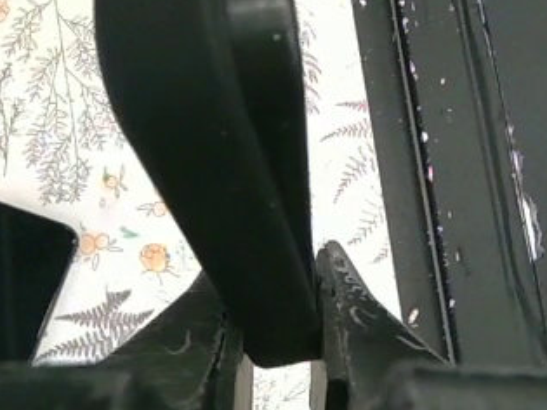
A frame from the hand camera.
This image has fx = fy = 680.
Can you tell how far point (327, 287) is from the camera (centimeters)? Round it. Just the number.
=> 11
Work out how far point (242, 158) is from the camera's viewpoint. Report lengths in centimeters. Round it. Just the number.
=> 7
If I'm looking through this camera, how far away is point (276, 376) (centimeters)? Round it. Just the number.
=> 44
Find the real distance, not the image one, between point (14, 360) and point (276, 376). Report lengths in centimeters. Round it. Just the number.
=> 16
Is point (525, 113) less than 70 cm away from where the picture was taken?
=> Yes.
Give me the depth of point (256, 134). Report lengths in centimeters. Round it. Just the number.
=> 7
